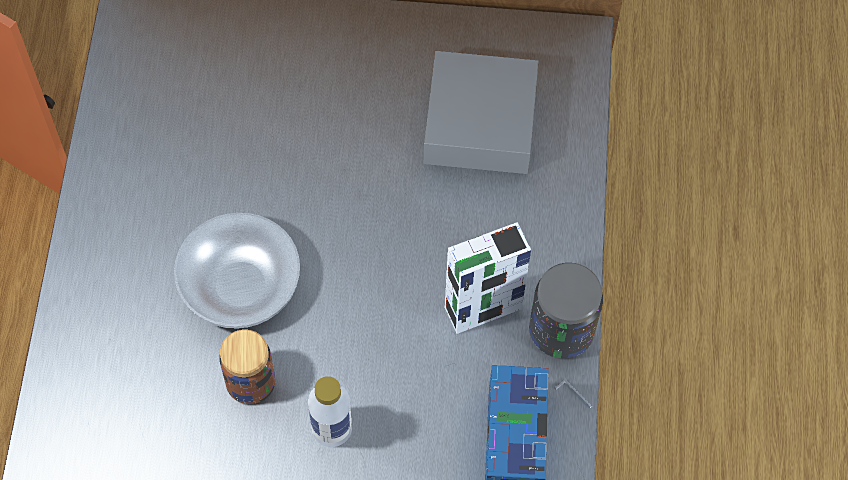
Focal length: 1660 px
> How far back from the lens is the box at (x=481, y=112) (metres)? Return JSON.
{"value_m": 2.14}
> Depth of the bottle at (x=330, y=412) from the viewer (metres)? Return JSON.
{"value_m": 1.90}
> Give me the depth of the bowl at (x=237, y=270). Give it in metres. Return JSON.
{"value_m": 2.09}
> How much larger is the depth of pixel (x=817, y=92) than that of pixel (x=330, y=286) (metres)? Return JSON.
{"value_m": 1.10}
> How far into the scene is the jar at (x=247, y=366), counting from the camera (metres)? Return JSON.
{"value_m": 1.93}
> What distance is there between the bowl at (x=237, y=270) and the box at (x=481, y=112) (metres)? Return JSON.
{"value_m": 0.37}
